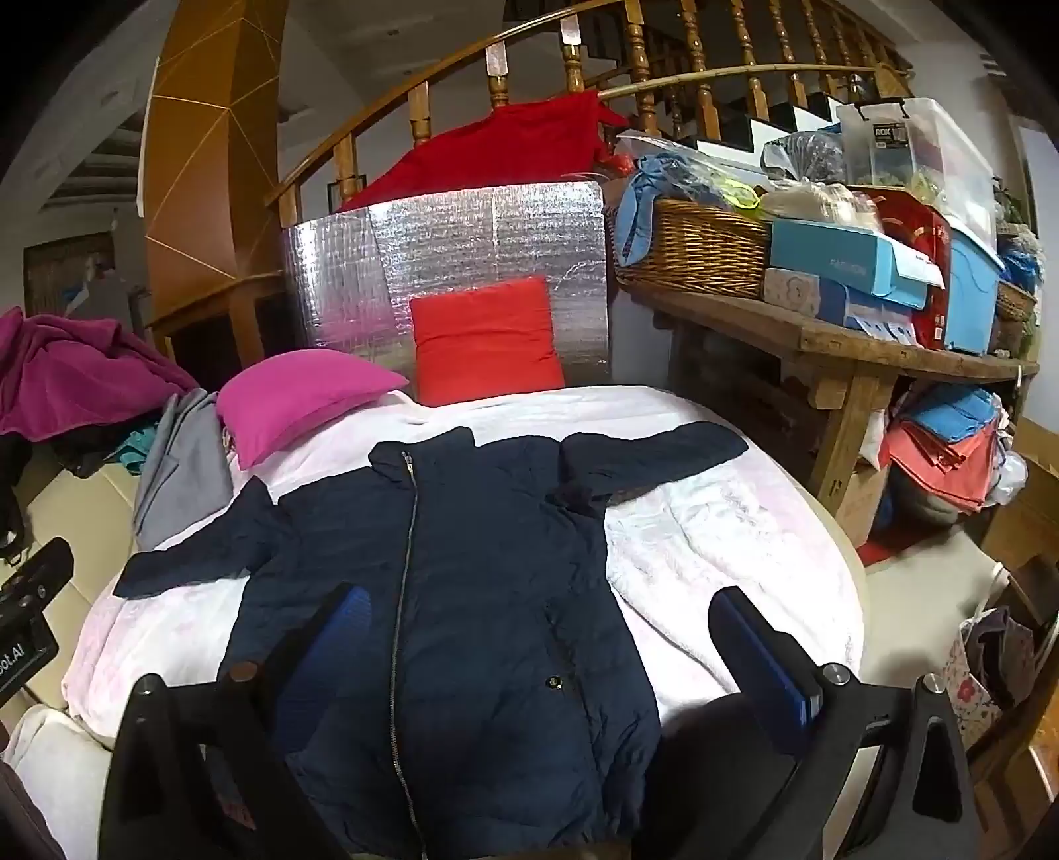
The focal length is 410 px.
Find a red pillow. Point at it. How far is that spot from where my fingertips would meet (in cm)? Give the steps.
Where the fingertips would meet: at (538, 575), depth ≈ 12.9 cm
Red pillow: at (483, 341), depth ≈ 105.8 cm
Forward = object depth - fingertip depth = 105.8 - 12.9 = 92.9 cm
Right of the fingertips ≈ -14.1 cm
Down from the fingertips ≈ -36.5 cm
Total distance = sqrt(forward^2 + right^2 + down^2) = sqrt(92.9^2 + (-14.1)^2 + (-36.5)^2) = 100.8 cm
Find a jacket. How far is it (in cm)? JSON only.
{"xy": [490, 718], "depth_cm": 29.5}
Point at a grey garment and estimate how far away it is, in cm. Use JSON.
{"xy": [185, 481], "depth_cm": 61.6}
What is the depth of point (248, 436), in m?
0.633
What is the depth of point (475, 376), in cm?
101.5
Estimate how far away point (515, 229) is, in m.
1.038
